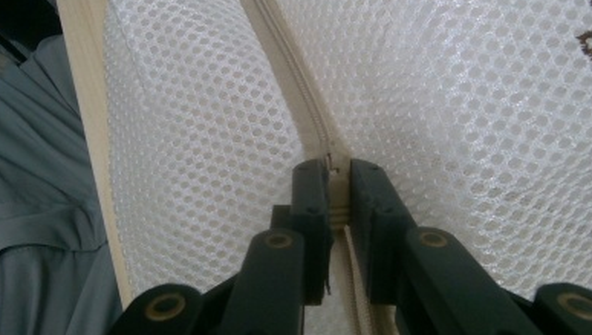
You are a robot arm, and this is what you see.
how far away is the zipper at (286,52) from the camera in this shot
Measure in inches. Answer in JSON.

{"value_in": 4.3}

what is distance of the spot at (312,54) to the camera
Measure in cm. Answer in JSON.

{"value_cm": 11.0}

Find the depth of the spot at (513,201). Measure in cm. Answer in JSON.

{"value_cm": 11.0}

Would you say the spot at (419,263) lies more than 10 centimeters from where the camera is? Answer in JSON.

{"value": false}

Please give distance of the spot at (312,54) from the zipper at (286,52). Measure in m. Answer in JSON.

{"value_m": 0.009}

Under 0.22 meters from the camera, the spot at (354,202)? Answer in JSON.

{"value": true}

